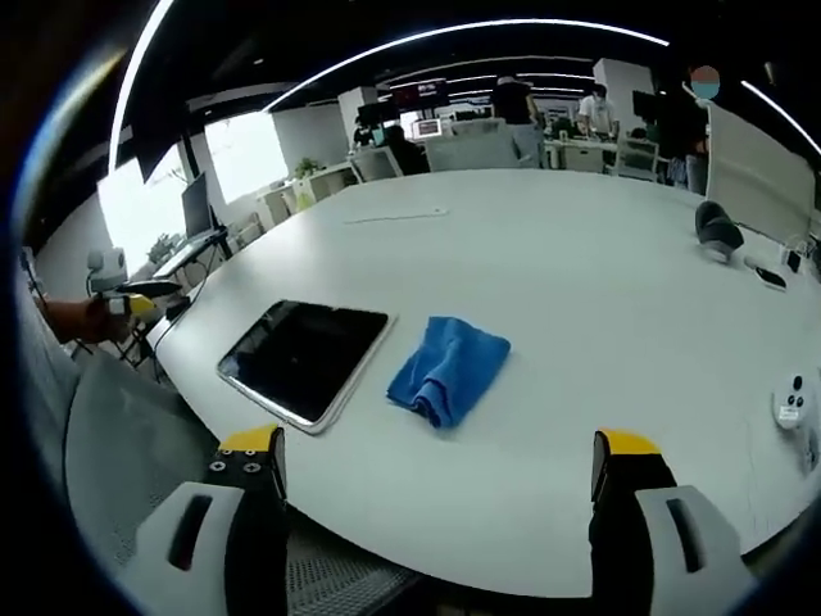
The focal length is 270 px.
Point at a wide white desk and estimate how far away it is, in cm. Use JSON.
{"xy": [539, 294], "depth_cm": 30.0}
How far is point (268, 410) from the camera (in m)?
0.232
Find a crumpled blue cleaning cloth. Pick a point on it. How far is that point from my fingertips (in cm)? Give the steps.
Where the fingertips would meet: pixel (446, 422), depth ≈ 12.8 cm
Crumpled blue cleaning cloth: pixel (447, 368), depth ≈ 20.8 cm
Ahead = object depth - fingertip depth = 20.8 - 12.8 = 8.0 cm
Right of the fingertips ≈ 0.6 cm
Down from the fingertips ≈ -1.1 cm
Straight-line distance = sqrt(ahead^2 + right^2 + down^2) = sqrt(8.0^2 + 0.6^2 + (-1.1)^2) = 8.1 cm
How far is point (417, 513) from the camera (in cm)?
14.4
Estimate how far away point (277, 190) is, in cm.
372.7
